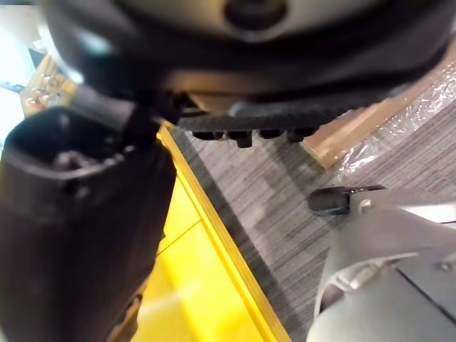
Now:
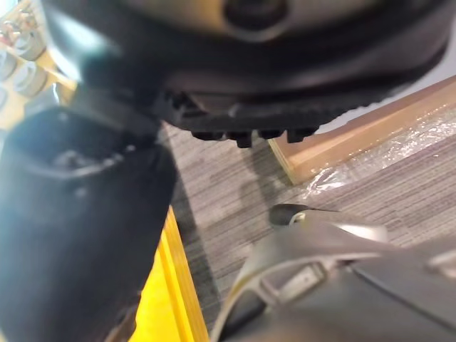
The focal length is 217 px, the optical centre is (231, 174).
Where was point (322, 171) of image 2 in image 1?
[351, 149]
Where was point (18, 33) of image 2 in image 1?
[47, 96]
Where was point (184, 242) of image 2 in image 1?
[237, 243]
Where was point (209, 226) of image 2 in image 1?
[255, 225]
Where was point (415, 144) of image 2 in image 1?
[444, 97]
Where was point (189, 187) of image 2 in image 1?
[227, 193]
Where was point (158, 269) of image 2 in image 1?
[223, 275]
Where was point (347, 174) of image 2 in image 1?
[378, 145]
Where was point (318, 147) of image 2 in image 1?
[344, 129]
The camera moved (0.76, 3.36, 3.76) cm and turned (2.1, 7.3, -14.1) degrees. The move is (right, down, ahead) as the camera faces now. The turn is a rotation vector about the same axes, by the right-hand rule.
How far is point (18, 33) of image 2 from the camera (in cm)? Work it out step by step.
Same point in image 1: (47, 96)
Lens distortion: too large to triangulate
Depth by eye ≈ 64.8 cm
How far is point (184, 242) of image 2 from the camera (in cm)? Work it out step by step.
Same point in image 1: (237, 243)
Lens distortion: small
Corrected for the turn = (237, 243) rotated by (-2.1, -7.3, 14.1) degrees = (191, 248)
Parallax in x = 191 − 184 = 7 px, too small to triangulate
Depth by eye ≈ 65.6 cm
